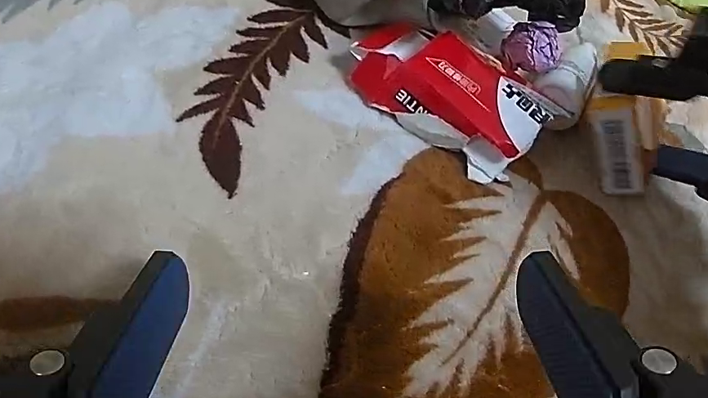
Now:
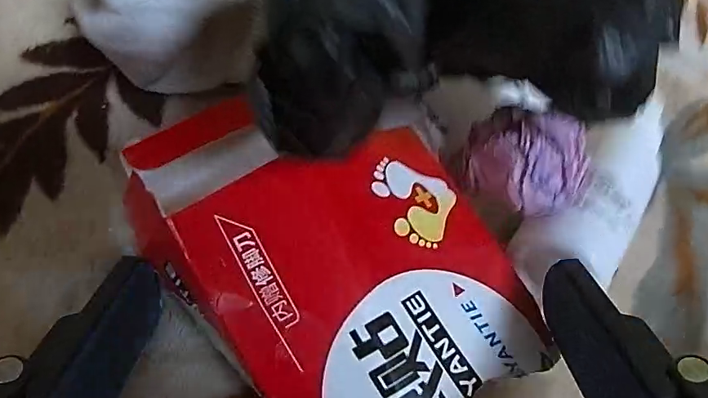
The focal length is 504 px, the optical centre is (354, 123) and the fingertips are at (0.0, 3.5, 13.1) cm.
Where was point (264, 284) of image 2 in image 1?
[460, 79]
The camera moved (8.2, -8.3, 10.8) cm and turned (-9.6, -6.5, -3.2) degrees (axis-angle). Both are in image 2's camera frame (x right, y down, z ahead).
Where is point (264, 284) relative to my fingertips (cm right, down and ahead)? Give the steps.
Match in image 1: (460, 79)
Lens distortion: small
Corrected for the turn = (460, 79) rotated by (9.6, 6.5, 3.2) degrees = (531, -3)
Parallax in y = -3 - 284 = -287 px
Pixels from centre = -3 - 123 = -126 px
Depth = (focal length * move down - pixels from centre * move ahead) / parallax = (504 * (-8.3) - (-126) * 10.8) / (-287) = (-4183.2 - (-1360.8)) / (-287) = -2822.4 / (-287) = 9.8 cm
Right of the camera ≈ -1.8 cm
Down from the camera ≈ 3.3 cm
Offset = (right, down, depth) - fingertips = (-1.8, 3.3, 9.8) - (0.0, 3.5, 13.1) = (-1.8, -0.2, -3.3) cm
Between the fingers? maybe
